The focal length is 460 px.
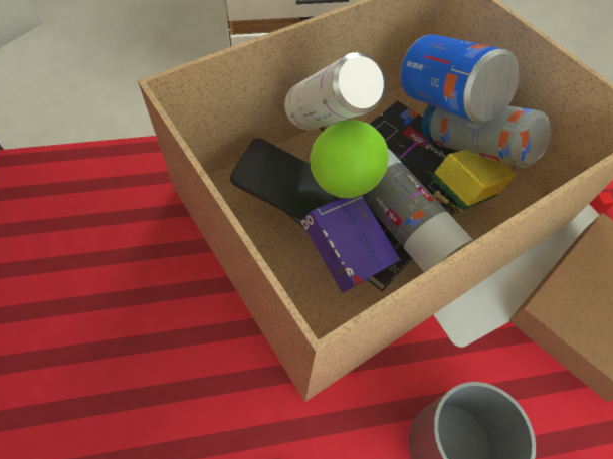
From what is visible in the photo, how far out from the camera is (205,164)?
564 millimetres

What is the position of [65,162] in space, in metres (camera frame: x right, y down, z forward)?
(-0.306, -0.086, 0.588)

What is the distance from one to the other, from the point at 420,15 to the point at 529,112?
0.674ft

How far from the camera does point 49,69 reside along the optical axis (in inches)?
68.91

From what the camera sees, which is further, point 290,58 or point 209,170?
point 209,170

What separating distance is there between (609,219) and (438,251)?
0.236 meters

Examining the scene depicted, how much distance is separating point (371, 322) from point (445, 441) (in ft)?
0.600

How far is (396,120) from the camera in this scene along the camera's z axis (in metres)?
0.624

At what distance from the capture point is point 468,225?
22.09 inches

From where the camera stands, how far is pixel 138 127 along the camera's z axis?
5.323 feet

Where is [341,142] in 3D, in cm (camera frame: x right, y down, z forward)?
(3.3, -8.2, 43.3)

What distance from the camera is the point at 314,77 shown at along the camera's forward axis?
445 millimetres

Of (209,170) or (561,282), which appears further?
(209,170)

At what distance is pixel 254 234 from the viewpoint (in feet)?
1.776

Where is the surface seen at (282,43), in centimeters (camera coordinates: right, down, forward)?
(-2.5, -19.7, 48.6)

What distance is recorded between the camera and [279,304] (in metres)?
0.336

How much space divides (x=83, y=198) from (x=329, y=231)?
0.312 meters

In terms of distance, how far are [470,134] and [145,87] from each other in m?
0.345

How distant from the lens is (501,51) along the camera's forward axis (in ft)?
1.464

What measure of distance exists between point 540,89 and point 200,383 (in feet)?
1.605

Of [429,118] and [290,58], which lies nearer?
[290,58]
